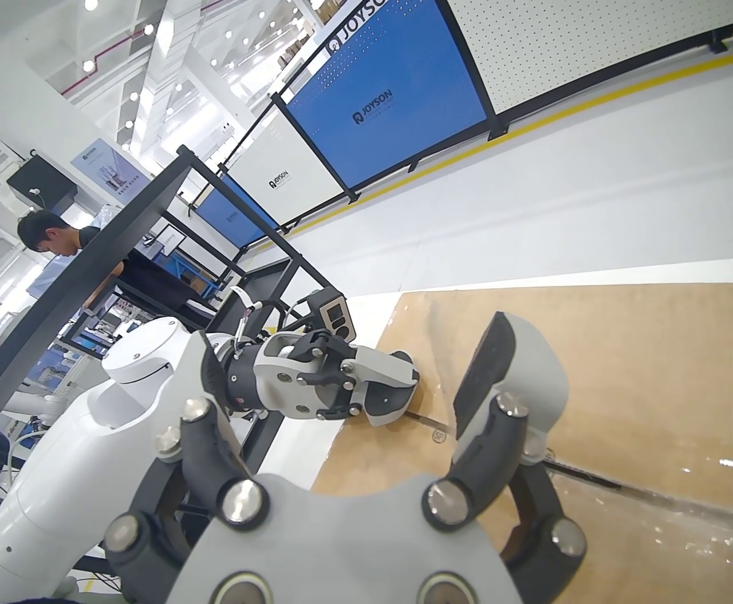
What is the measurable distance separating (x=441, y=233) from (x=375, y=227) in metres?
0.663

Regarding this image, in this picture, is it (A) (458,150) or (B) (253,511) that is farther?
(A) (458,150)

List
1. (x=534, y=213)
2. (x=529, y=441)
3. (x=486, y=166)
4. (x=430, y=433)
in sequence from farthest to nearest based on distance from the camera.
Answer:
(x=486, y=166)
(x=534, y=213)
(x=430, y=433)
(x=529, y=441)

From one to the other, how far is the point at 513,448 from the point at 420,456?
14.2 centimetres

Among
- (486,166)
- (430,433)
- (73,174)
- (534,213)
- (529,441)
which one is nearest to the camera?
(529,441)

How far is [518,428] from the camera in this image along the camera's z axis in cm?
7.0

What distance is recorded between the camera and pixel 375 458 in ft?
0.689

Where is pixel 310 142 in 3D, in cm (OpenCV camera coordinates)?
(-41.6, -141.0, 238.3)

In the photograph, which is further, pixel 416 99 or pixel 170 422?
pixel 416 99

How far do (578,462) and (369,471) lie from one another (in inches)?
5.26

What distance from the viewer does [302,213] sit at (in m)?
3.143

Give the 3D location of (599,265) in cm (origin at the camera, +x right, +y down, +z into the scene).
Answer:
(86.1, -13.7, 94.5)

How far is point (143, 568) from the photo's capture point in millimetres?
55

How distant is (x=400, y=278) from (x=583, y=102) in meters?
1.494

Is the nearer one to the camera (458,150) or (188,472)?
(188,472)

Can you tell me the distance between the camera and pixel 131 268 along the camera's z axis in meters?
1.192

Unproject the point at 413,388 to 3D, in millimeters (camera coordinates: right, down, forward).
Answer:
(40, 61, 200)

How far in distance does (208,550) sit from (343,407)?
16.7 cm

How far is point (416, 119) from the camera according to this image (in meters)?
1.925

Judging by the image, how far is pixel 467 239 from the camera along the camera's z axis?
1.443m

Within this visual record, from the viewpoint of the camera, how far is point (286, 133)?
2.411 meters

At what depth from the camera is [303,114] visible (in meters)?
2.220

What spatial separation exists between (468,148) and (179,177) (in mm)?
2004
